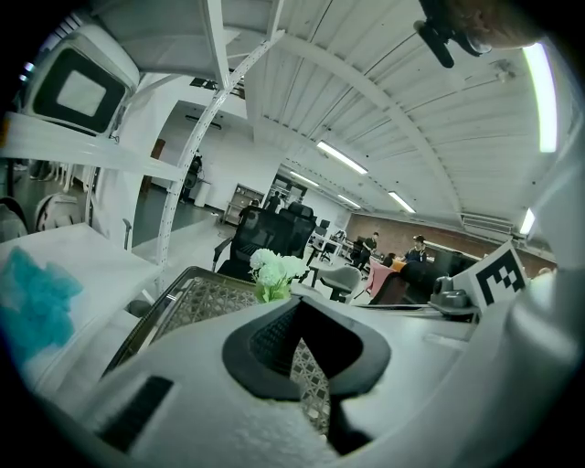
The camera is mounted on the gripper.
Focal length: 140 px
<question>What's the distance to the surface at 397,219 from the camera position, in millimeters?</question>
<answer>4323</answer>
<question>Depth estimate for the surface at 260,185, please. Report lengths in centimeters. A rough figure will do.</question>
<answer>396</answer>
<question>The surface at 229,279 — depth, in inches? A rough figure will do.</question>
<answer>22</answer>
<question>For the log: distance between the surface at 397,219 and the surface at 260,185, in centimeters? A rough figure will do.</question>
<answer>485</answer>
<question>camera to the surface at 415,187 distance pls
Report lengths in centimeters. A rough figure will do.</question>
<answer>270</answer>
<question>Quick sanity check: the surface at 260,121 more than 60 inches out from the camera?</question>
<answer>yes</answer>
